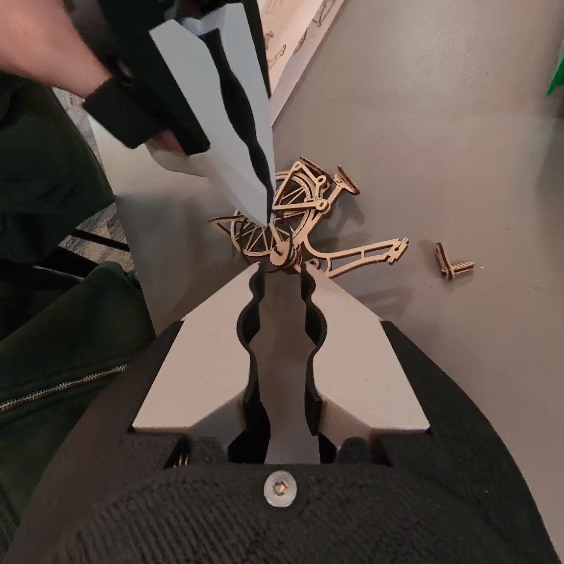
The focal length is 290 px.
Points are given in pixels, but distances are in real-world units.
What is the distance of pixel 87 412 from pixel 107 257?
1806 mm

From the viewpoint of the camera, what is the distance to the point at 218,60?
0.13 metres

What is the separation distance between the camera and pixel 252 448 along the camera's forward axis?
7.50 inches

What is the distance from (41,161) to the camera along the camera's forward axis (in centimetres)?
20.5

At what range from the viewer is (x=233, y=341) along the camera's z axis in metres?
0.09

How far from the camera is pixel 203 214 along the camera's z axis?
0.26 metres

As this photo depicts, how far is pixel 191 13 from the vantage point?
0.428ft

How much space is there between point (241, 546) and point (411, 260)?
158 millimetres

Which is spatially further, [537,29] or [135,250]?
[135,250]

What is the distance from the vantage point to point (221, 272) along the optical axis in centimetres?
23.7

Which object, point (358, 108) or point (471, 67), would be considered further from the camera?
point (358, 108)

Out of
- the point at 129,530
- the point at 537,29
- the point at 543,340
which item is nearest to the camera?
the point at 129,530

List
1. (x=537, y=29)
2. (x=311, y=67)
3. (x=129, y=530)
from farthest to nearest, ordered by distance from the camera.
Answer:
(x=311, y=67) → (x=537, y=29) → (x=129, y=530)

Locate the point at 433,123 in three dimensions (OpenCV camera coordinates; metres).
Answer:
(0.092, -0.096, 0.176)

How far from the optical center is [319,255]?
16.9 centimetres

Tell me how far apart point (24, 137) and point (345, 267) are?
0.22 meters

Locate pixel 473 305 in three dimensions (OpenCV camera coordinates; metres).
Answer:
(0.100, 0.012, 0.147)

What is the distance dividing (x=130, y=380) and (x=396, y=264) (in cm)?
14.9

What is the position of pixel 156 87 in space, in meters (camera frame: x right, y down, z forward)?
(-0.044, -0.068, 0.103)

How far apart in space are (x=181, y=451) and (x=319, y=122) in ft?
0.74

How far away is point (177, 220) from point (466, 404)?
270mm

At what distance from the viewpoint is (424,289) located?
0.525 feet
